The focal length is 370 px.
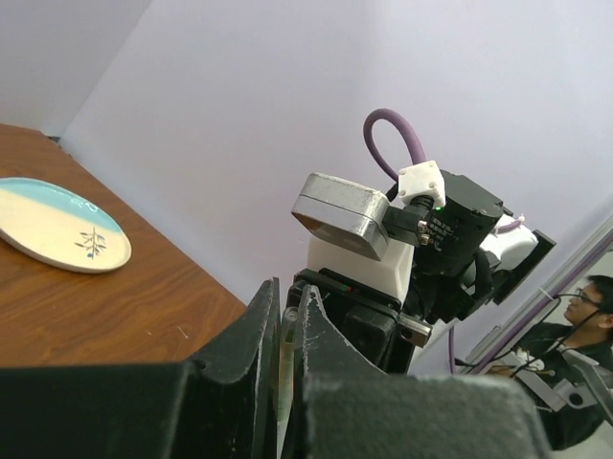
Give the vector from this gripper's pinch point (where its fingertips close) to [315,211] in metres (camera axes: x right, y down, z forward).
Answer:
(0.010, -0.034, 0.024)

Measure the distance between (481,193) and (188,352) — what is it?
227 millimetres

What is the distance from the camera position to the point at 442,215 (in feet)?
0.755

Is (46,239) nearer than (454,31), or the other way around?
(46,239)

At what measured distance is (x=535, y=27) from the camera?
2.316 ft

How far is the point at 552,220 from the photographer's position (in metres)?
0.751

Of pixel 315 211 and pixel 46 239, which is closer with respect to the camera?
pixel 315 211

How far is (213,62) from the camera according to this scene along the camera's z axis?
793 mm

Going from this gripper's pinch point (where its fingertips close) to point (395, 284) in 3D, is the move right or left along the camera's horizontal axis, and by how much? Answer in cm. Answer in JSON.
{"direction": "right", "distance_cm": 5.0}

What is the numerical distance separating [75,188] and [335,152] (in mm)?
509

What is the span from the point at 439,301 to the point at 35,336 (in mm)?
408

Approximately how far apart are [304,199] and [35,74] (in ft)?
2.557

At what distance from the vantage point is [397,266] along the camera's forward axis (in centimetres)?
18.8

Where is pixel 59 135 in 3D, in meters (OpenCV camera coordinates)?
(-0.583, -0.225, 0.851)

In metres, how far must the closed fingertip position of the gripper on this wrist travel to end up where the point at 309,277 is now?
0.062

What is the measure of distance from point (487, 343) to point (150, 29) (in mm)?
992

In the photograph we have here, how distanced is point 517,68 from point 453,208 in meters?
0.661

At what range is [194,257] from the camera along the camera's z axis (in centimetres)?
85.5

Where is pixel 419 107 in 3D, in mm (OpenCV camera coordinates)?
(215, -253, 753)

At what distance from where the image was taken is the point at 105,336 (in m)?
0.456

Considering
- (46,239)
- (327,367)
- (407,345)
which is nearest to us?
(327,367)

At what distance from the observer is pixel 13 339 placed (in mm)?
369

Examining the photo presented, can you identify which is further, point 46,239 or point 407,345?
point 46,239

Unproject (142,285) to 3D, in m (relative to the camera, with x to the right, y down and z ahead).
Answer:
(-0.271, 0.084, 0.591)

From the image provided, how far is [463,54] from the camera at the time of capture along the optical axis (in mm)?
729

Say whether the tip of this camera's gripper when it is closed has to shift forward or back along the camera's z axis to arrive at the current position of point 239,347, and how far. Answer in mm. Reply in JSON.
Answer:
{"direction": "back", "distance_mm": 61}

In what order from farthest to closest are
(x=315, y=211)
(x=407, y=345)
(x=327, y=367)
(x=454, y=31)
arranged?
(x=454, y=31), (x=407, y=345), (x=315, y=211), (x=327, y=367)
